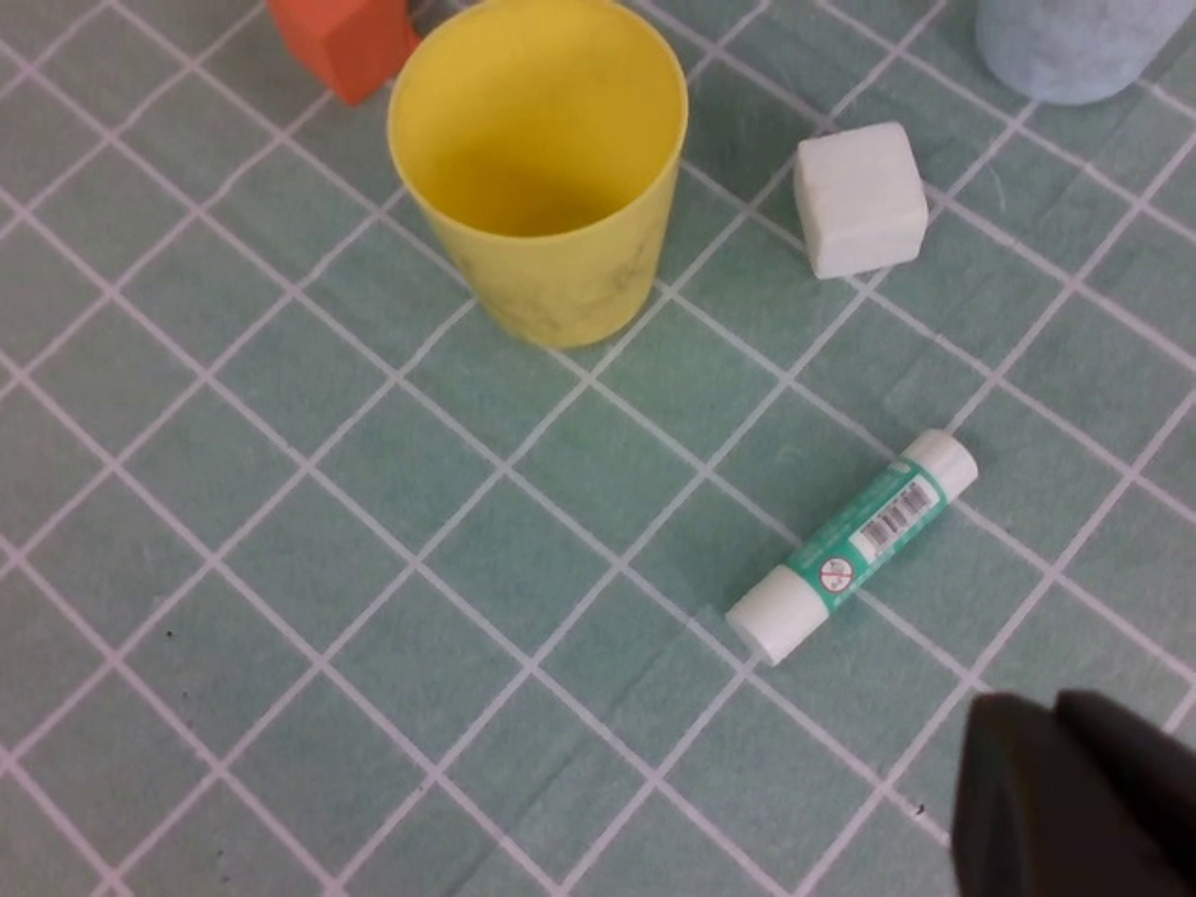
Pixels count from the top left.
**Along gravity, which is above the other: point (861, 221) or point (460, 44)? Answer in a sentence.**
It's point (460, 44).

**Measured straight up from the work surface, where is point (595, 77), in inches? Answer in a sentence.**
Its height is 2.4 inches.

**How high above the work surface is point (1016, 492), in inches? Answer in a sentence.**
Its height is 0.0 inches.

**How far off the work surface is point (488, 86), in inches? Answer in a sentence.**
It's 2.5 inches up.

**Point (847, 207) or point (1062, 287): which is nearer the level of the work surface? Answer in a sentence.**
Point (1062, 287) is lower.

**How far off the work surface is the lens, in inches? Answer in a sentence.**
It's 13.0 inches up.

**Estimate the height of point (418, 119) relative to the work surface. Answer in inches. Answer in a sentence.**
Its height is 3.0 inches.

